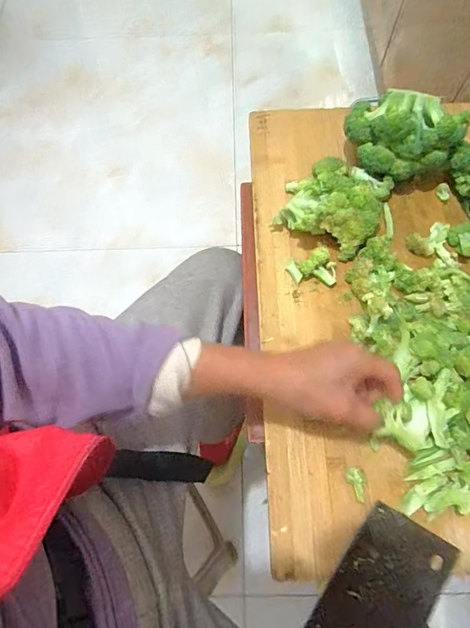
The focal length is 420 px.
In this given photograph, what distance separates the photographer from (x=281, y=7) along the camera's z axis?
4.419 feet

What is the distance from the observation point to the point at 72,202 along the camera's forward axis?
46.62 inches

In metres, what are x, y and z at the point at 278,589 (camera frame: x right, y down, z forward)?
(0.087, 0.548, 0.834)

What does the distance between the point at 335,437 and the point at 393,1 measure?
1333mm

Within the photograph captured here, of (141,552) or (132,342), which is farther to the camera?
(141,552)

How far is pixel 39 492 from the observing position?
0.759ft

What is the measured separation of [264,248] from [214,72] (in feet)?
3.46

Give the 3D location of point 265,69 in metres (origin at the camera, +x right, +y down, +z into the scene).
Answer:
(0.097, -0.772, 1.325)

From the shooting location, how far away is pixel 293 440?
0.45 meters

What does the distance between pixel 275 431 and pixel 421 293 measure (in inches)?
9.19

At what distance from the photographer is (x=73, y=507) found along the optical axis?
0.33m

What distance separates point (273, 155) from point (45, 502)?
0.50 meters

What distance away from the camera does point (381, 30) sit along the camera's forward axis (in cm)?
125.1

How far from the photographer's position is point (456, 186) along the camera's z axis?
0.53 metres

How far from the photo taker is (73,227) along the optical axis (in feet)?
3.77

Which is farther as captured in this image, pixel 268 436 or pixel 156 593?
pixel 268 436

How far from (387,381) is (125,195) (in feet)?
3.26

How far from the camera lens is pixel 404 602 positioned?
328 millimetres

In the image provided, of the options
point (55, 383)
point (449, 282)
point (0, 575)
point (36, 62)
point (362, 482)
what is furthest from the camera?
point (36, 62)

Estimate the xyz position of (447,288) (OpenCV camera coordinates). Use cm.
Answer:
(24.2, -2.9, 47.8)

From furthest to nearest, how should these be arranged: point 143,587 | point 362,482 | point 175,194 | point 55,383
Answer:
point 175,194
point 362,482
point 143,587
point 55,383

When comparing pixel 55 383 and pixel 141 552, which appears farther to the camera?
pixel 141 552

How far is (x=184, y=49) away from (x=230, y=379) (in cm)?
135.0
